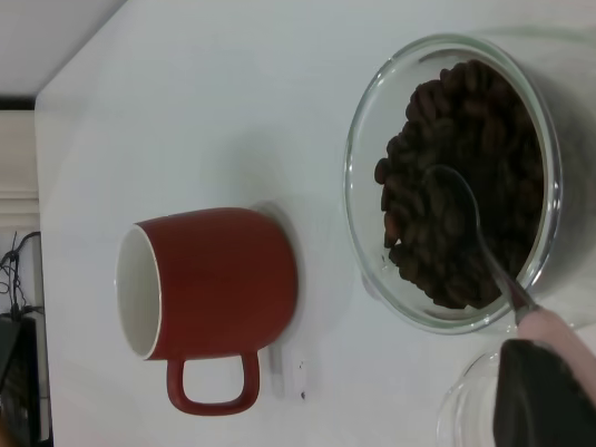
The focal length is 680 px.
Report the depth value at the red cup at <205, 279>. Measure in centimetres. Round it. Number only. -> 37
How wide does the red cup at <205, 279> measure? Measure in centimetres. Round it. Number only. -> 11
